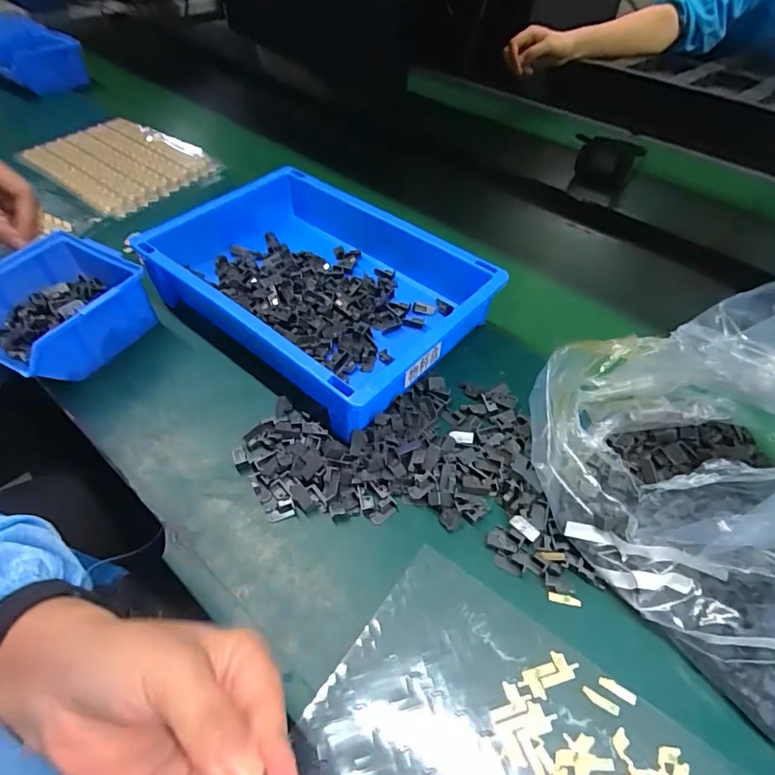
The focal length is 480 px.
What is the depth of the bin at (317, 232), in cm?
48.0
